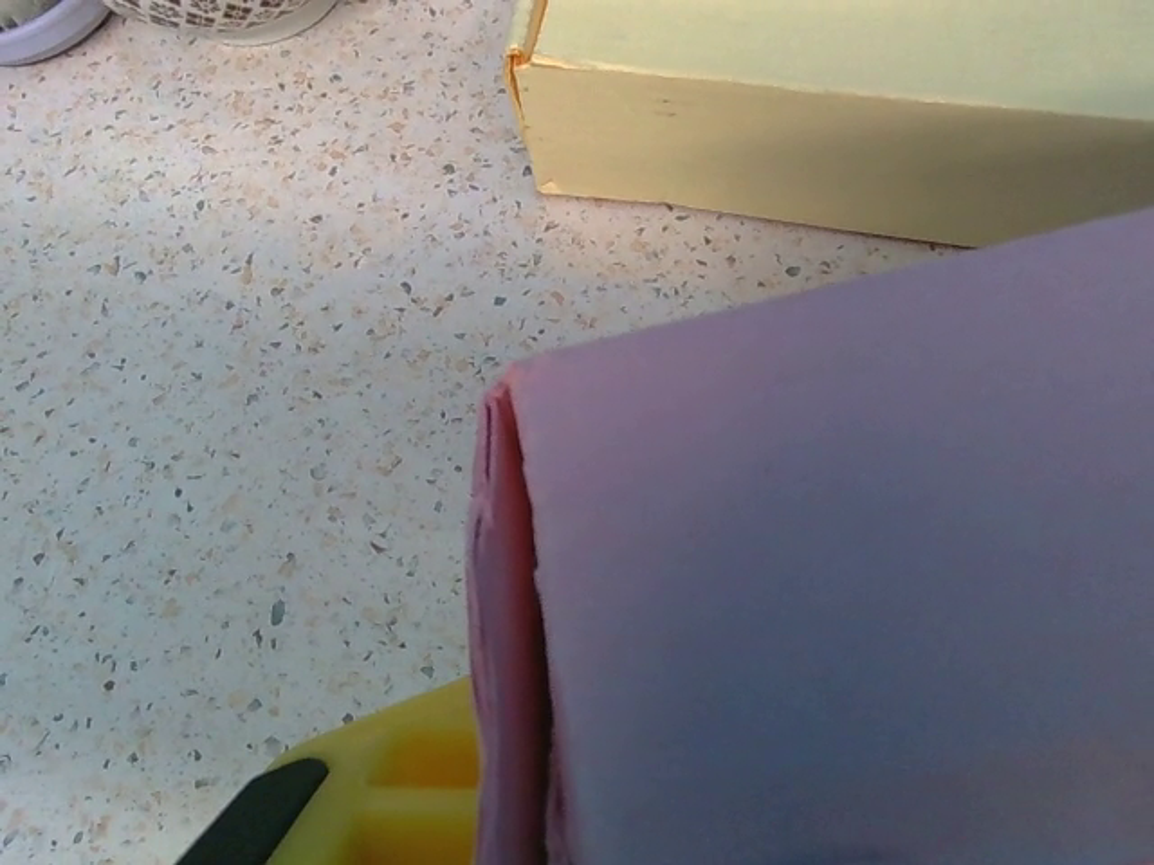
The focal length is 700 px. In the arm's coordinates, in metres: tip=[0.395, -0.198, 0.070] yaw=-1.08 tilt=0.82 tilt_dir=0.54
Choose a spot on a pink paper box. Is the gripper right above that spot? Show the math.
Pink paper box: at (812, 559)
Going straight down, the gripper lands at: (586, 689)
Gap right in the picture ≈ 0.018 m
Gap up in the picture ≈ 0.008 m
Picture right, in the arm's axes = (cos(yaw), sin(yaw)) = (cos(-1.08), sin(-1.08)) = (0.471, -0.882)
Picture up, in the arm's axes = (-sin(yaw), cos(yaw)) = (0.882, 0.471)
Move = gap right × picture right + gap up × picture up = 0.018 × (0.471, -0.882) + 0.008 × (0.882, 0.471) = (0.016, -0.012) m
New position = tip + move = (0.395, -0.198) + (0.016, -0.012) = (0.411, -0.210) m
Length of the move = √(0.016² + (-0.012)²) = 0.02000 m
Lined up (within 0.02 m)? 0.02000 ≥ 0.02, so no
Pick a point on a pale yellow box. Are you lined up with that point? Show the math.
Pale yellow box: at (951, 121)
Going straight down, the gripper lands at: (586, 689)
Gap right in the picture ≈ 0.073 m
Gap up in the picture ≈ 0.109 m
Picture right, in the arm's axes = (cos(yaw), sin(yaw)) = (cos(-1.08), sin(-1.08)) = (0.471, -0.882)
Picture up, in the arm's axes = (-sin(yaw), cos(yaw)) = (0.882, 0.471)
Move = gap right × picture right + gap up × picture up = 0.073 × (0.471, -0.882) + 0.109 × (0.882, 0.471) = (0.131, -0.013) m
New position = tip + move = (0.395, -0.198) + (0.131, -0.013) = (0.526, -0.211) m
Length of the move = √(0.131² + (-0.013)²) = 0.132 m
Lined up (within 0.02 m)? 0.132 ≥ 0.02, so no
